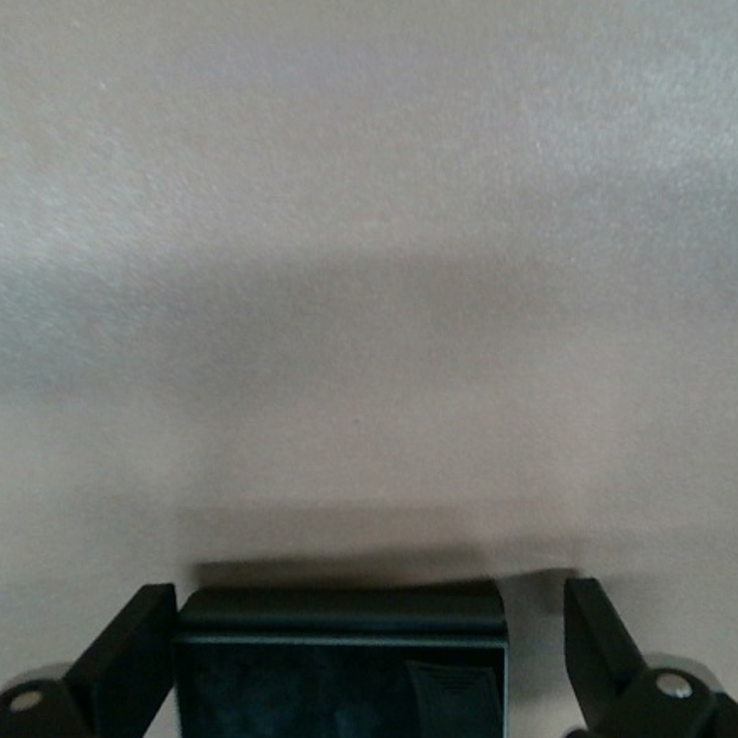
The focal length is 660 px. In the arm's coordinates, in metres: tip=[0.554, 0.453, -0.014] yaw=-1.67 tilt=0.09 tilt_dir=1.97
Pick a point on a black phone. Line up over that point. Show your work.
Black phone: at (346, 682)
Spot straight below the gripper: (372, 593)
Offset right in the picture: about -0.002 m
Offset up in the picture: about -0.003 m
Picture right, in the arm's axes = (cos(yaw), sin(yaw)) = (cos(-1.67), sin(-1.67)) = (-0.099, -0.995)
Picture up, in the arm's axes = (-sin(yaw), cos(yaw)) = (0.995, -0.099)
Move = offset right * picture right + offset up * picture up = -0.002 * (-0.099, -0.995) + (-0.003) * (0.995, -0.099) = (-0.003, 0.002) m
New position = tip + move = (0.554, 0.453) + (-0.003, 0.002) = (0.551, 0.455) m
Length of the move = sqrt((-0.003)^2 + 0.002^2) = 0.004 m
Lined up before moving (within 0.02 m)? 0.004 < 0.02, so yes
